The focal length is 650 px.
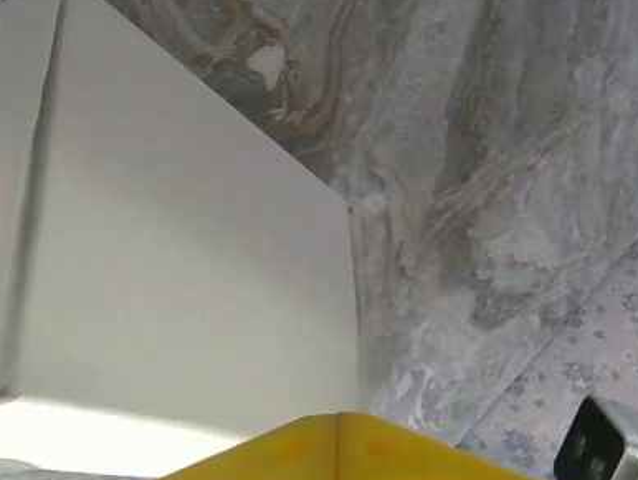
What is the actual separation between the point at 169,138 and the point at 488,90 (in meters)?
0.24

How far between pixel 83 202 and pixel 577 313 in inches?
30.90

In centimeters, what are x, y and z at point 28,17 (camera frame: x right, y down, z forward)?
(-8.9, -6.8, 19.5)

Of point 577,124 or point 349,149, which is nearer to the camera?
point 349,149

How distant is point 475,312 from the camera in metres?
0.58

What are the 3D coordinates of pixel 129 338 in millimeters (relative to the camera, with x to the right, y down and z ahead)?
(-54, 28, 186)

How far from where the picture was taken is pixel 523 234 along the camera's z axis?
0.55 m

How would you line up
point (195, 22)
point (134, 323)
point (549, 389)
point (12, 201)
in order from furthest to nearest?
point (549, 389) → point (195, 22) → point (134, 323) → point (12, 201)

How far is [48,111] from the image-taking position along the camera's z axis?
17.9 centimetres

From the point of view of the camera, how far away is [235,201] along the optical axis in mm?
247

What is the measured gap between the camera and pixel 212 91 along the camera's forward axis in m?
0.25

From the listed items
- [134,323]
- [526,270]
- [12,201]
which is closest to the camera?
[12,201]

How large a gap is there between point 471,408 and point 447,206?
0.35 metres

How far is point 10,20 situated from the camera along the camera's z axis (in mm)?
199

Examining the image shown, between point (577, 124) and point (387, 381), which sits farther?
point (387, 381)

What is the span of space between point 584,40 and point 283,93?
252 mm

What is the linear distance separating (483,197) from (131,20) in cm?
30.7

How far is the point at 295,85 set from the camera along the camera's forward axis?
0.30m

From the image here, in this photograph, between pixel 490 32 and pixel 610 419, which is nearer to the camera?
pixel 610 419

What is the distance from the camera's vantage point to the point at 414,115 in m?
0.37

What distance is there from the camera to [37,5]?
0.20 metres

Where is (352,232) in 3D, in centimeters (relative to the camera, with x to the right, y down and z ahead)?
(2.1, -0.5, 39.4)

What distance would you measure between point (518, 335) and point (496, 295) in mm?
115
